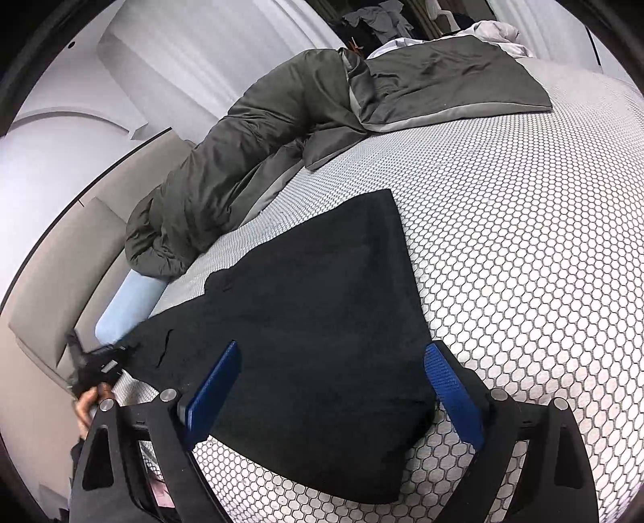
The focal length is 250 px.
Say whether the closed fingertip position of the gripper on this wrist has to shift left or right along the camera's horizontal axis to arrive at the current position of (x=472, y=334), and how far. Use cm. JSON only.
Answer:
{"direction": "right", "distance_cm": 8.9}

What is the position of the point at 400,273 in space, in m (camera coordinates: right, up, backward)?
(0.058, 0.000, -0.198)

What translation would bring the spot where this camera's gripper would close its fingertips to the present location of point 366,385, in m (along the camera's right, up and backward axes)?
(0.024, -0.037, -0.022)

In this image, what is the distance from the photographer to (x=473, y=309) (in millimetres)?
145

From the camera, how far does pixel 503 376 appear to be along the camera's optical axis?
0.11 metres

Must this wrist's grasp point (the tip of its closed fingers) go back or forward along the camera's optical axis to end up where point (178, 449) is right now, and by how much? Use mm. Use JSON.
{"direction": "back", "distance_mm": 88}

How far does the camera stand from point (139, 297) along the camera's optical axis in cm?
74.2

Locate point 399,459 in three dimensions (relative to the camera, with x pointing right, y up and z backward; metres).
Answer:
(0.040, -0.106, -0.109)

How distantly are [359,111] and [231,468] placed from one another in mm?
677

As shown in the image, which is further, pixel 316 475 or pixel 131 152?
pixel 131 152

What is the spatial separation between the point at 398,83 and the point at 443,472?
68.9 cm

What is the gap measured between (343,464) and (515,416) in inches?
4.40

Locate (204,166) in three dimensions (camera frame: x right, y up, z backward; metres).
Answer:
(-0.367, 0.317, -0.620)

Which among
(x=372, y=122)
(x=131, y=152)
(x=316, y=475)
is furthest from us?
(x=131, y=152)

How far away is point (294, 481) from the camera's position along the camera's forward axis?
0.12 m

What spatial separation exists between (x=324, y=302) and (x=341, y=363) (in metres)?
0.06

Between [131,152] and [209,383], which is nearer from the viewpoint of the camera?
[209,383]

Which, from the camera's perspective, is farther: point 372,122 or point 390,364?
point 372,122

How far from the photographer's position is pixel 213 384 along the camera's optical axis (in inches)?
2.98

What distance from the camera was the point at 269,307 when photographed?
25.3 centimetres

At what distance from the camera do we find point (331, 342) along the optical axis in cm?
18.9

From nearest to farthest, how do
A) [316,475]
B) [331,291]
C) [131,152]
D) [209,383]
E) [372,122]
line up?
[209,383]
[316,475]
[331,291]
[372,122]
[131,152]

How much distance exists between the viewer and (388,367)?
153mm

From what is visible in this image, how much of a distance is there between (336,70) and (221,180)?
444 mm

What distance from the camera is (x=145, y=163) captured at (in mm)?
1143

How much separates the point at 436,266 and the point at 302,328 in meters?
0.12

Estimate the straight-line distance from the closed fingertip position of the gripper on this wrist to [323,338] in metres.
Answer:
0.07
